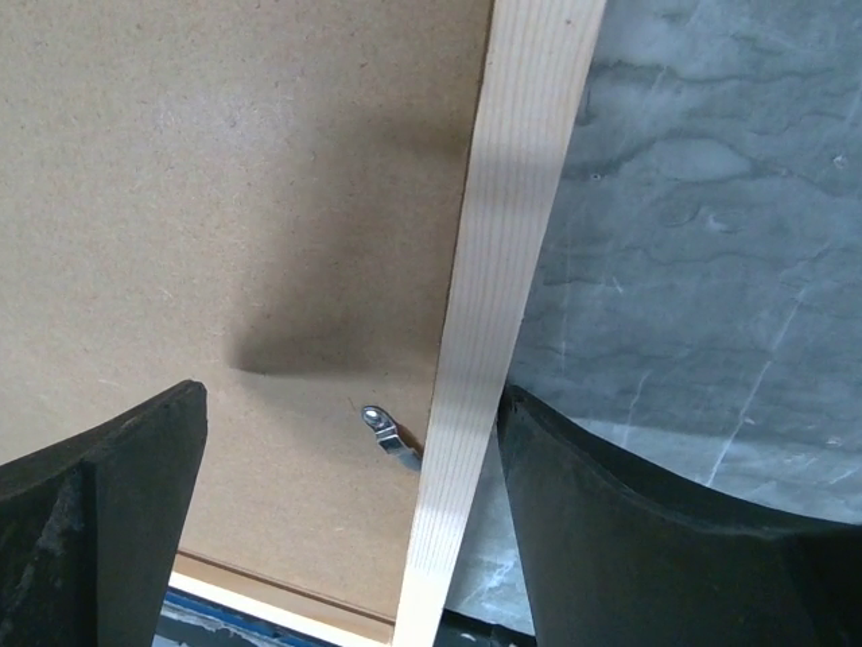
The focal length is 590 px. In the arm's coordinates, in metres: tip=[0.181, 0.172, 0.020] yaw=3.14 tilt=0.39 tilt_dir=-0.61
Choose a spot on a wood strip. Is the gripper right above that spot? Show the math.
Wood strip: at (544, 30)
Where the gripper would land: (362, 368)
Gap right in the image ≈ 0.034 m
Gap up in the image ≈ 0.086 m
Image right, in the arm's axes = (cos(yaw), sin(yaw)) = (cos(3.14), sin(3.14)) = (-1.000, 0.002)
Image up, in the arm's axes = (-sin(yaw), cos(yaw)) = (-0.002, -1.000)
Move = gap right × image right + gap up × image up = 0.034 × (-1.000, 0.002) + 0.086 × (-0.002, -1.000) = (-0.034, -0.086) m
Goal = tip + move = (0.181, 0.172) + (-0.034, -0.086) = (0.147, 0.086) m
Distance to move = √((-0.034)² + (-0.086)²) = 0.092 m
Lined up (within 0.02 m)? 0.092 ≥ 0.02, so no
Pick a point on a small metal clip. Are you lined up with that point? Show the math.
Small metal clip: at (398, 444)
Where the gripper would land: (362, 368)
Gap right in the image ≈ 0.010 m
Gap up in the image ≈ -0.027 m
Image right, in the arm's axes = (cos(yaw), sin(yaw)) = (cos(3.14), sin(3.14)) = (-1.000, 0.002)
Image up, in the arm's axes = (-sin(yaw), cos(yaw)) = (-0.002, -1.000)
Move = gap right × image right + gap up × image up = 0.010 × (-1.000, 0.002) + (-0.027) × (-0.002, -1.000) = (-0.010, 0.027) m
Goal = tip + move = (0.181, 0.172) + (-0.010, 0.027) = (0.171, 0.199) m
Distance to move = √((-0.010)² + 0.027²) = 0.029 m
Lined up (within 0.02 m)? 0.029 ≥ 0.02, so no
